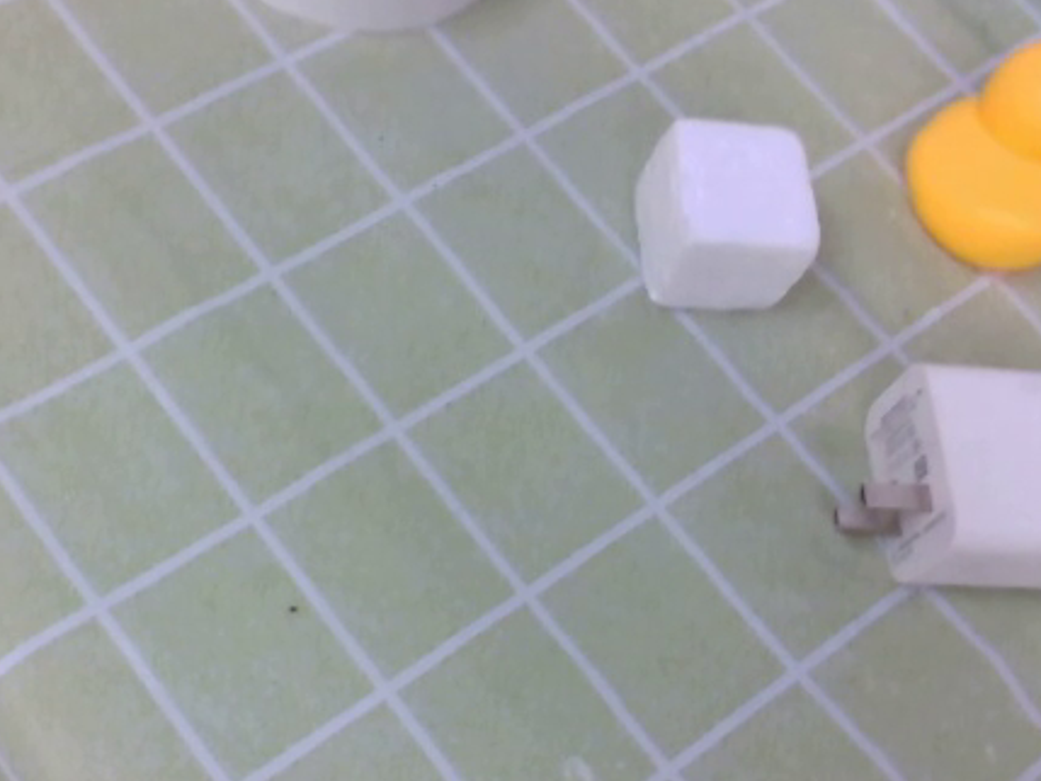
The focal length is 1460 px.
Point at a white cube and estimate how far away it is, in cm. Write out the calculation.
Position in the image: (731, 212)
Edges: (726, 122), (726, 309)
Size in the image = 309 - 122 = 187 px
Real size: about 4.3 cm
Distance = focal length * real size / size in the image = 1460 * 4.3 / 187 = 33.6 cm
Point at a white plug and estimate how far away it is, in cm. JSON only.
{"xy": [1015, 476], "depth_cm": 32.1}
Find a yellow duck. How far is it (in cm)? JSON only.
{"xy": [1010, 156], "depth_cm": 36.3}
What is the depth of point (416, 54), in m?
0.38
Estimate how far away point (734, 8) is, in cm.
40.0
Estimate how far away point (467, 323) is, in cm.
34.7
